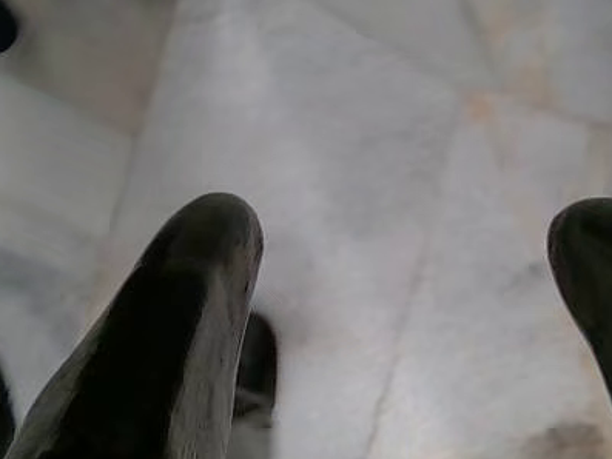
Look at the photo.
The estimated depth of the spot at pixel (23, 221) from the camera is 24.8 in.
The estimated depth of the spot at pixel (378, 170) from the camera is 25.2 in.
The distance between the lens and the spot at pixel (520, 293) is 25.2 in.
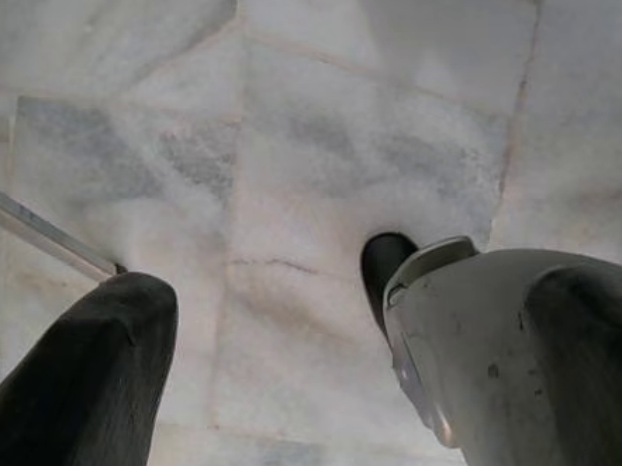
The estimated depth of the spot at pixel (386, 44) from the camera is 23.3 in.
The estimated depth of the spot at pixel (182, 421) from the camera is 25.0 in.
The distance between the lens and the spot at pixel (614, 356) is 2.9 in.
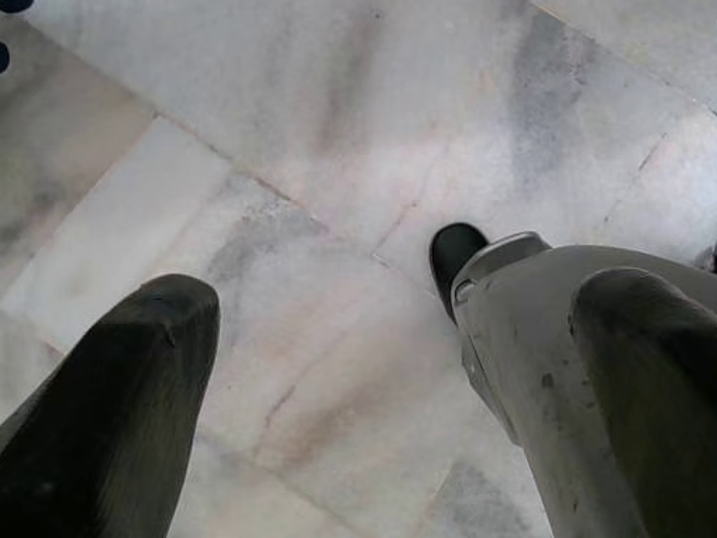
The estimated depth of the spot at pixel (617, 431) from the camera is 3.7 in.
The estimated depth of the spot at pixel (176, 366) from the camera is 3.1 in.
The distance between the lens and the spot at pixel (137, 82) is 26.2 in.
